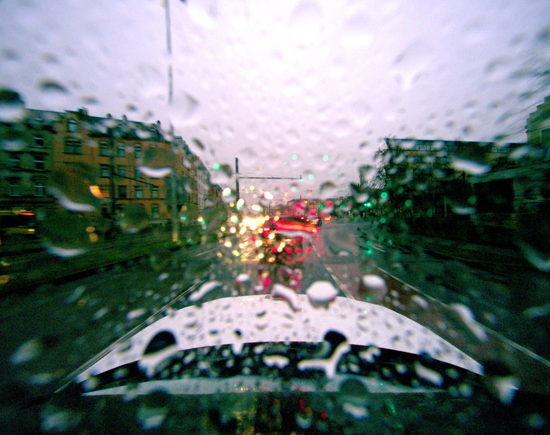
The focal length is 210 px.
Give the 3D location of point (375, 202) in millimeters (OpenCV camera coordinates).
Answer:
(9664, -1389, 20675)

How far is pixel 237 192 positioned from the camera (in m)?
22.7

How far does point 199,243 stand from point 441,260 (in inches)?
443

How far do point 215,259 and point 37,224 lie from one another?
23.5 metres

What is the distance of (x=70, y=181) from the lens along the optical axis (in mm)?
31681

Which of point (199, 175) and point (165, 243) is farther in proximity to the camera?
point (199, 175)

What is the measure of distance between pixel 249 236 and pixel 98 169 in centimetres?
3836

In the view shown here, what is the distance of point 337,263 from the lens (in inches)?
258

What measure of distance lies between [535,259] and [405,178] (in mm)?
14327

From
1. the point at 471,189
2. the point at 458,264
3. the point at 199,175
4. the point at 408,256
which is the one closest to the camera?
the point at 458,264

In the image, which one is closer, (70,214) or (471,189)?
(471,189)

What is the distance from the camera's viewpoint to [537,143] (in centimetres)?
875

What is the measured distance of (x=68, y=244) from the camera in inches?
569

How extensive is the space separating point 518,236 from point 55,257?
15.9 m

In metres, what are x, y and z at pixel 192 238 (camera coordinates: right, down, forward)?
(-5.32, 1.37, 12.77)

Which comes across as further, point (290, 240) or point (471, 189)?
point (471, 189)

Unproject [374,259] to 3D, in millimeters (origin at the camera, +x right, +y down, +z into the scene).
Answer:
(3248, 1461, 7011)

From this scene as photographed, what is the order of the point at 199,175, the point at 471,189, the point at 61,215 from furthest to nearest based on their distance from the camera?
the point at 199,175 → the point at 61,215 → the point at 471,189

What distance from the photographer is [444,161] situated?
29.7 metres

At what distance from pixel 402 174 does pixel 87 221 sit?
43.7 meters

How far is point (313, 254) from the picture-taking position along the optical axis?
25.9ft

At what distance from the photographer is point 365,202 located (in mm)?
20872

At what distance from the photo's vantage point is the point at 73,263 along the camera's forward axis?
6.09 meters
